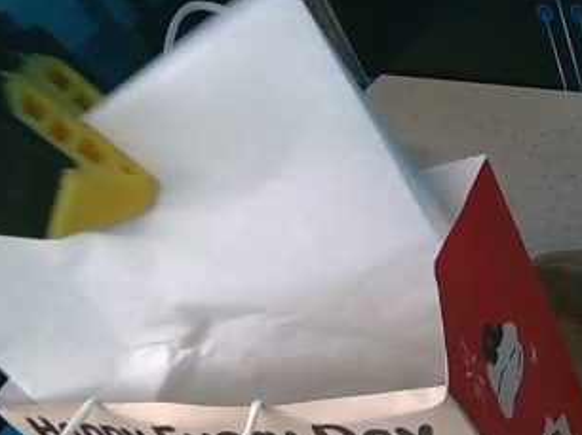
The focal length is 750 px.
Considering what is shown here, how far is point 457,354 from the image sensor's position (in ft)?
0.777

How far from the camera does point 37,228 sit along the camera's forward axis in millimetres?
271

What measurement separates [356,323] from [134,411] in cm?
9.4

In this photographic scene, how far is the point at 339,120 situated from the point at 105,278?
11.8 cm

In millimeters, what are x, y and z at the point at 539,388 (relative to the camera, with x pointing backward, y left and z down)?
(-318, -110, 76)

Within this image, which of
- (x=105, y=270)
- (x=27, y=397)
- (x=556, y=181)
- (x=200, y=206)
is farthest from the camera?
(x=556, y=181)

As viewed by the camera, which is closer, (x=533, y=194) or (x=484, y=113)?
(x=533, y=194)

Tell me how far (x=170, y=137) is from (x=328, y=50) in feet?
0.213

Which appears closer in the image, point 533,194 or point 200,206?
point 200,206

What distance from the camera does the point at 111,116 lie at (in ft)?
0.888

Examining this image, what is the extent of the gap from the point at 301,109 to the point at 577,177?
0.445m

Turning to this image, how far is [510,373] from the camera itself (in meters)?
0.294

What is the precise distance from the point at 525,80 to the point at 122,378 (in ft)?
1.905

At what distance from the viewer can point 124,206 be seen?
0.909ft

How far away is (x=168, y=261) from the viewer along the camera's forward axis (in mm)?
299

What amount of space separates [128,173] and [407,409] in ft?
0.427

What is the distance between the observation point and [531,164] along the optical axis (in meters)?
0.674

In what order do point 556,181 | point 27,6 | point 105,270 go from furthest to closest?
point 27,6, point 556,181, point 105,270

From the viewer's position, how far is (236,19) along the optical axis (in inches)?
9.86

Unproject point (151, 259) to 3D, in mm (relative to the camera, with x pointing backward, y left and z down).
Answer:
(-300, 55, 17)

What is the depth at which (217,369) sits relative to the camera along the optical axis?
314 mm

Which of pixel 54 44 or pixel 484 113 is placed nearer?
pixel 54 44

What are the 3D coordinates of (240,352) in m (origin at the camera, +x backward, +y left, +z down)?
(-0.314, 0.021, 0.057)
